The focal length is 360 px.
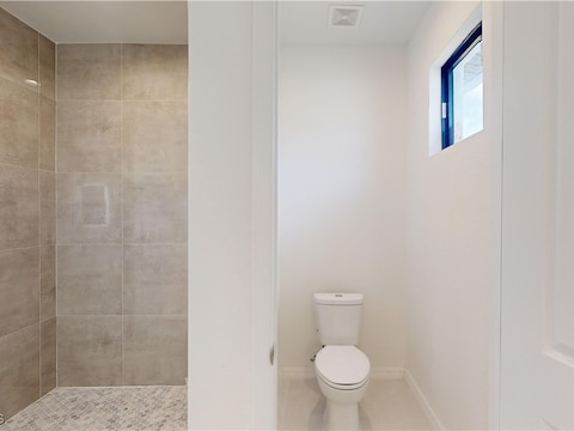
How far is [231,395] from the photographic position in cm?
106

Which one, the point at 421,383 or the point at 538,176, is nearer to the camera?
the point at 538,176

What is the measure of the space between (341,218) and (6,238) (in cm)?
200

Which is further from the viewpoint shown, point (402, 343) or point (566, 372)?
point (402, 343)

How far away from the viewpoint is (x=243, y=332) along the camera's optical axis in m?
1.04

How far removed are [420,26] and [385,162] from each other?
917mm

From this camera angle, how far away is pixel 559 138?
613mm

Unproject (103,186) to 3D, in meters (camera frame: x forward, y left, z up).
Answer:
(2.41, 1.16, 0.19)

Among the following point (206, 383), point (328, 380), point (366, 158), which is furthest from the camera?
point (366, 158)

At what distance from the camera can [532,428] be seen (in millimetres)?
694

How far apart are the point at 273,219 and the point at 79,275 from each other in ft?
6.32

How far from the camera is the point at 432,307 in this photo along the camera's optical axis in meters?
2.08

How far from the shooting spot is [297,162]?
8.83ft

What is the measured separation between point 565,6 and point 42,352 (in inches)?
114

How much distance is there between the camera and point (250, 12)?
103cm

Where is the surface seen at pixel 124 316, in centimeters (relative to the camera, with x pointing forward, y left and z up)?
(241, 103, -65)

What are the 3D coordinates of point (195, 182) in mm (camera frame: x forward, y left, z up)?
(1039, 253, 92)

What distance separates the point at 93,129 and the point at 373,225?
6.52ft

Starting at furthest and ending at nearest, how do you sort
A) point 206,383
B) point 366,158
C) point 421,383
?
point 366,158
point 421,383
point 206,383

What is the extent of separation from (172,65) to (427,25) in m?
1.62

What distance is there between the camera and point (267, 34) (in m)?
1.02

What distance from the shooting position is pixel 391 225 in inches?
104
